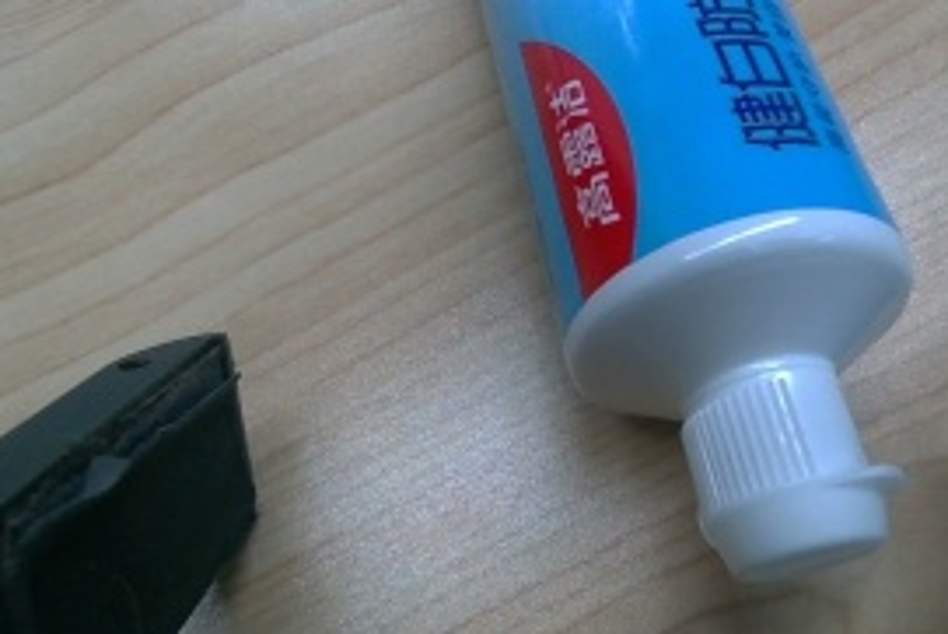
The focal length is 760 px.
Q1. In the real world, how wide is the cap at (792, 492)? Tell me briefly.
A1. The cap at (792, 492) measures 1.6 centimetres across.

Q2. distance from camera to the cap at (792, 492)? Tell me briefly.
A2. The estimated depth of the cap at (792, 492) from the camera is 6.9 centimetres.

